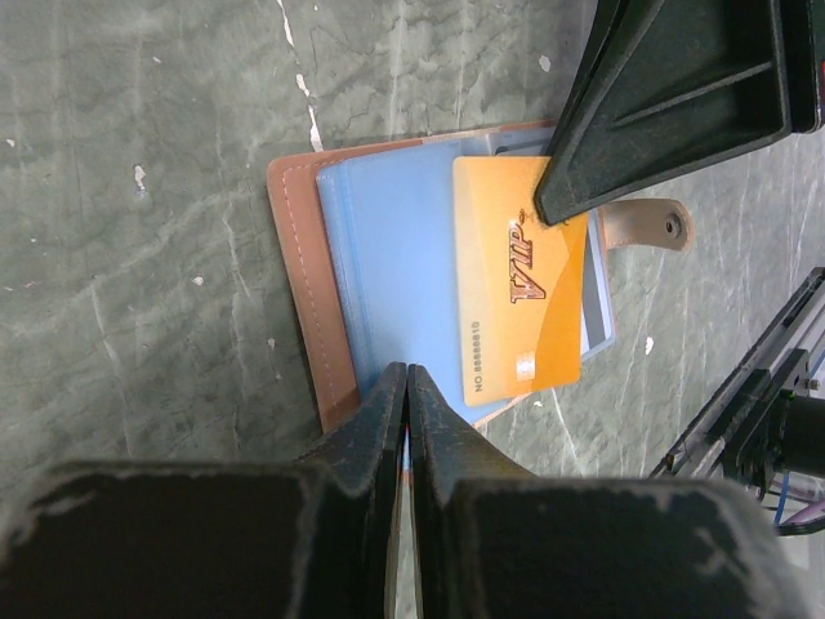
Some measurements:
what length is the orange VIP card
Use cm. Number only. 8.5
